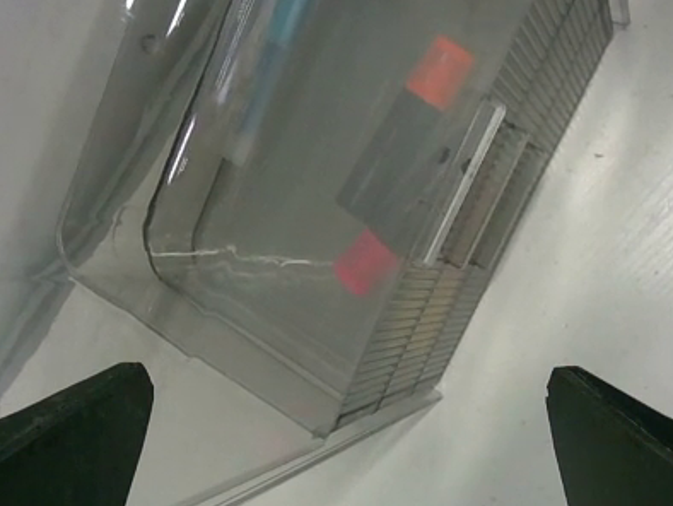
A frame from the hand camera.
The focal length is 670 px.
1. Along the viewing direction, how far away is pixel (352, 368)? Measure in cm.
27.3 cm
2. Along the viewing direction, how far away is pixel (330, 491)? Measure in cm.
45.0 cm
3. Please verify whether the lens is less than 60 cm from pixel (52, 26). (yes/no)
Yes
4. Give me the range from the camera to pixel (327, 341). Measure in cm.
36.7 cm
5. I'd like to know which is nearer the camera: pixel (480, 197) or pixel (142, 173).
Pixel (480, 197)
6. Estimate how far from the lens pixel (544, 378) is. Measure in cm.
39.0 cm
